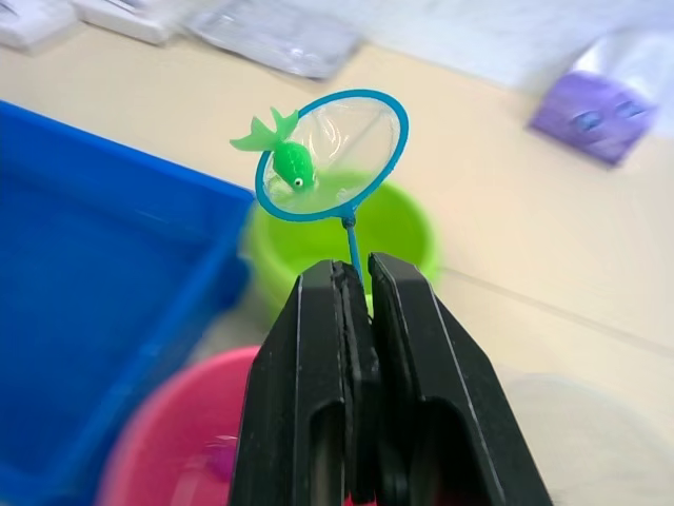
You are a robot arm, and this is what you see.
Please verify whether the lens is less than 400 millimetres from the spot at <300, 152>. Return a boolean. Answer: true
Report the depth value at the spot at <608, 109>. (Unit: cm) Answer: 50.5 centimetres
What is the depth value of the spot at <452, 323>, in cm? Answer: 6.7 centimetres
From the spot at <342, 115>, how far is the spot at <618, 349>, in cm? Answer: 30.4 centimetres
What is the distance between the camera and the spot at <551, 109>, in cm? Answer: 52.1 centimetres
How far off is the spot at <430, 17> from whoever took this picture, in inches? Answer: 23.6 inches
